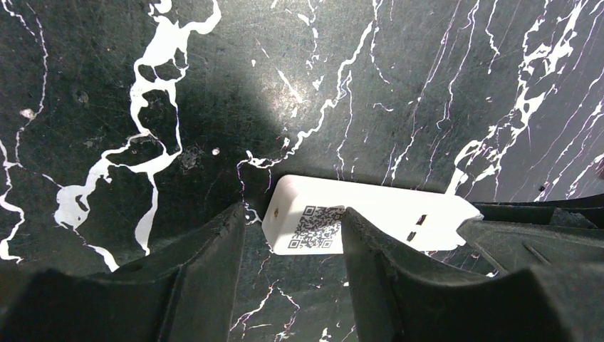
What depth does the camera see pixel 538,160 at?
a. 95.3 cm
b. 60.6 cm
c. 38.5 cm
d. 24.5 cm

d

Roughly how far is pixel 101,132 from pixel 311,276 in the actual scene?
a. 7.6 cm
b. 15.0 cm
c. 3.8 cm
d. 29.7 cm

b

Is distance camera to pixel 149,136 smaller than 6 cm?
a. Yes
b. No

b

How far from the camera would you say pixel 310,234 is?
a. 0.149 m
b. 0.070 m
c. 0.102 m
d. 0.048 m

a

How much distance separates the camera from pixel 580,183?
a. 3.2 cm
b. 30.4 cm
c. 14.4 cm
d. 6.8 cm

b

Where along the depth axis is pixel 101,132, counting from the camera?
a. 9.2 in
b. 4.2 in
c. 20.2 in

b

